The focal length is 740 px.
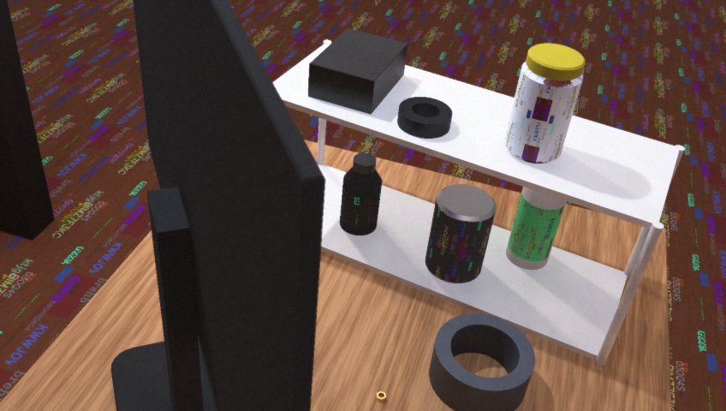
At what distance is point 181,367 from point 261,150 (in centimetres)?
43.2

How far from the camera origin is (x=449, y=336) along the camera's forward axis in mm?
823

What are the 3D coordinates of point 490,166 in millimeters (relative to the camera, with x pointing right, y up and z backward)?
(139, 42, -807)

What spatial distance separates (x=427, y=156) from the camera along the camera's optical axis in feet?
9.432

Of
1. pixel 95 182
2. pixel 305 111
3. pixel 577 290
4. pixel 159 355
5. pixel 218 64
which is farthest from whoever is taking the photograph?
pixel 95 182

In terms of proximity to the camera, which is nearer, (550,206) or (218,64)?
(218,64)

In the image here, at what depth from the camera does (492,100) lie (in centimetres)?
92.4

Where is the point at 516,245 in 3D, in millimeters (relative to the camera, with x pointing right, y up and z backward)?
(201, -52, -973)

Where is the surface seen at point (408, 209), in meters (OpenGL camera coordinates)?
(0.066, -0.006, -1.066)

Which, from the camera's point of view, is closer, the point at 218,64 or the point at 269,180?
the point at 269,180

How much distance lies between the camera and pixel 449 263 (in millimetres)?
927

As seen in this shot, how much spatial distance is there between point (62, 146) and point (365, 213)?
2.067m

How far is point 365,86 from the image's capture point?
853mm

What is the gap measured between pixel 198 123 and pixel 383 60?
0.470m

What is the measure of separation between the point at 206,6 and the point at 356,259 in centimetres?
63.8

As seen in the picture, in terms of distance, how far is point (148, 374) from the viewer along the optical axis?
794mm

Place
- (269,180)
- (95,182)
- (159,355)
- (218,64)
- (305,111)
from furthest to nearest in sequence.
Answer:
(95,182) → (305,111) → (159,355) → (218,64) → (269,180)

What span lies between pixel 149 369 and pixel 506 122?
493 millimetres

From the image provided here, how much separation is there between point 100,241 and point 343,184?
5.183 ft

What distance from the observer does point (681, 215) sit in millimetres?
2708

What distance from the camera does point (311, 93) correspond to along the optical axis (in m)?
0.888

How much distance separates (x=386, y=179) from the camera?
113.3cm

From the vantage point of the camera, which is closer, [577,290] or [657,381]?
[657,381]
